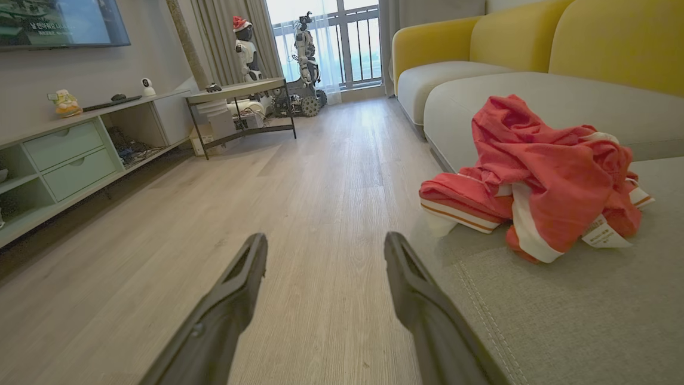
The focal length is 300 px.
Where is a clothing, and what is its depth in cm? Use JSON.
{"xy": [545, 176], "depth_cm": 27.9}
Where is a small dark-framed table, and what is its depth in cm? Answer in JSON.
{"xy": [248, 88], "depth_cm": 207.7}
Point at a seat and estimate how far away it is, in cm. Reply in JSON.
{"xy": [599, 326], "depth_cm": 22.7}
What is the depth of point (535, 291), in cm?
27.4
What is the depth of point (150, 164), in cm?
241.5
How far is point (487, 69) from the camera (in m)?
1.633
